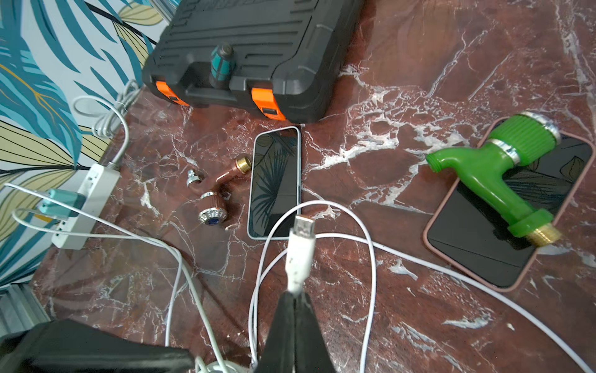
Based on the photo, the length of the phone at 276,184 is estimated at 135 millimeters.
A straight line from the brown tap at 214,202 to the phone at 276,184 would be 88 millimeters long.
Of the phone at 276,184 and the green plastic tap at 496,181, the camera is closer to the green plastic tap.
